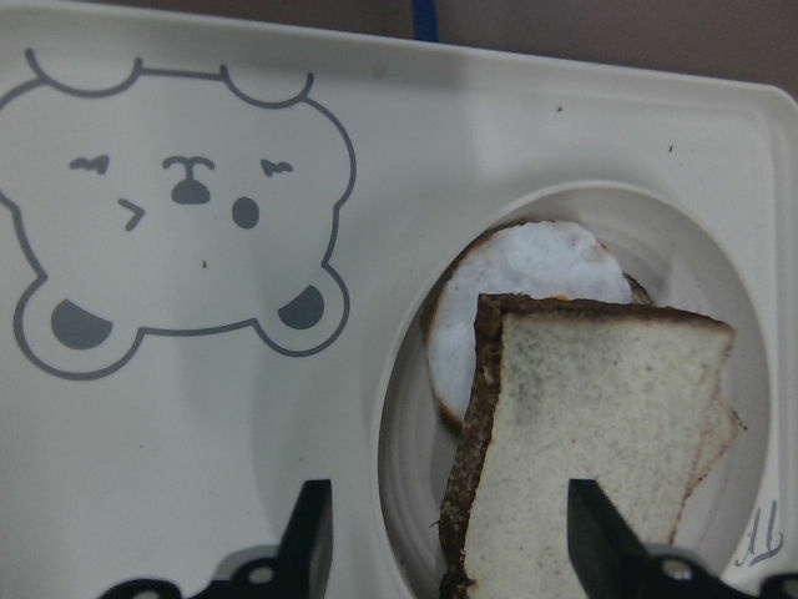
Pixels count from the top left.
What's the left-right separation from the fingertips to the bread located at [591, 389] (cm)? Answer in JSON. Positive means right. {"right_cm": 5.3}
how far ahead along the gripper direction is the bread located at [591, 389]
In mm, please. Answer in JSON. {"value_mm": 43}
